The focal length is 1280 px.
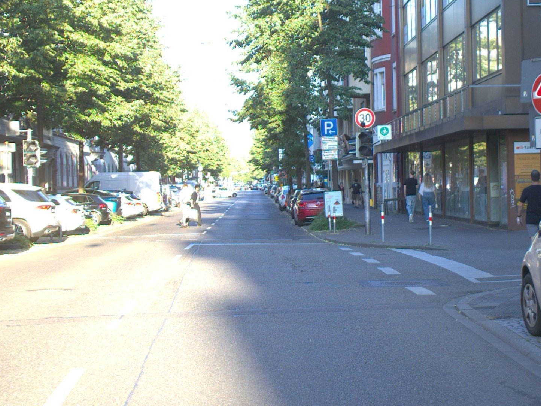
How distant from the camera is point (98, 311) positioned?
15.3 meters

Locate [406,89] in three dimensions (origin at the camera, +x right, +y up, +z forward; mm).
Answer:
(6566, 5441, 62118)

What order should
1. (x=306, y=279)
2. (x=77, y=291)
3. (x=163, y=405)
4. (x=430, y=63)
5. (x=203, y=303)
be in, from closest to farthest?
(x=163, y=405) < (x=203, y=303) < (x=77, y=291) < (x=306, y=279) < (x=430, y=63)

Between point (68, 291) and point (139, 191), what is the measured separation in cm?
4625

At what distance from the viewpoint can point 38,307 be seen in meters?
15.9

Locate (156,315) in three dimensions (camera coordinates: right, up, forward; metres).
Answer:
(-1.32, -1.28, 14.74)

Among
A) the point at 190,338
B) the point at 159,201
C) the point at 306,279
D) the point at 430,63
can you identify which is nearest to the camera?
the point at 190,338

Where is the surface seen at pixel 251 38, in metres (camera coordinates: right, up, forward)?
(-0.71, 6.03, 47.31)

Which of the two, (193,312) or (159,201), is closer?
(193,312)

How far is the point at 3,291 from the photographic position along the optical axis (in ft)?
60.6

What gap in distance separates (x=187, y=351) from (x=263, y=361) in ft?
2.99

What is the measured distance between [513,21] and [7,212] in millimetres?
15738

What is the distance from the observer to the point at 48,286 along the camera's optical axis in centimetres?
1939

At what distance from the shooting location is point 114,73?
166ft

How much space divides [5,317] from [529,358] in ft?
21.0

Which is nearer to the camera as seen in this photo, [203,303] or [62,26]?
[203,303]

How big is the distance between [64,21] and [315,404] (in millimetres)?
40883

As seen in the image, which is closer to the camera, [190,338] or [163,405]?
[163,405]

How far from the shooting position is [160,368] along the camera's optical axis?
10.5 meters

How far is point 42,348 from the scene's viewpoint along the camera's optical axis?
1192 centimetres

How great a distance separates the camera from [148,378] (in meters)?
9.87

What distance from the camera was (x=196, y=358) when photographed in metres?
11.0

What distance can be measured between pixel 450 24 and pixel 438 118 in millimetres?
5110
